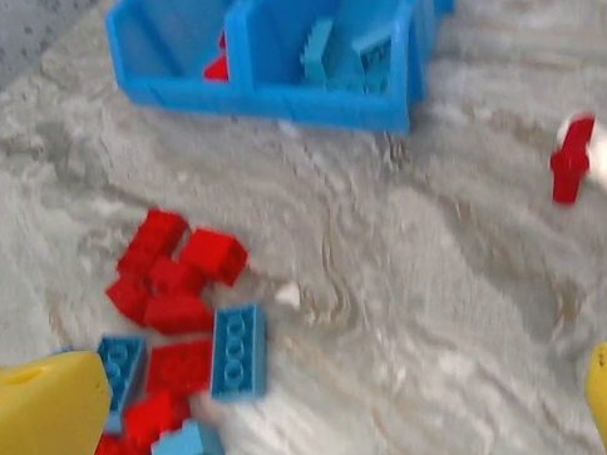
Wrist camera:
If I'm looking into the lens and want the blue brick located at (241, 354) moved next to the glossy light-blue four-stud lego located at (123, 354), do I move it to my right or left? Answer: right
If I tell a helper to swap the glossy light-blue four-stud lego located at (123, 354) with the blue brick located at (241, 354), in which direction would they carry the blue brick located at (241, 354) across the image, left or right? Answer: left
